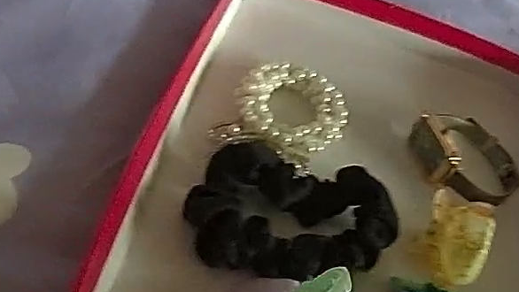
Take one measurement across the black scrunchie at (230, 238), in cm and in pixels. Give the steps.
Physical size ≈ 8.8 cm
Edge pixels: (187, 194), (396, 235)
Size in pixels = √((396 - 187)² + (235 - 194)²) = 213 px
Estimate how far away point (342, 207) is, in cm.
22.8
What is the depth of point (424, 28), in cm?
33.2
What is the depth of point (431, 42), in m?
0.337
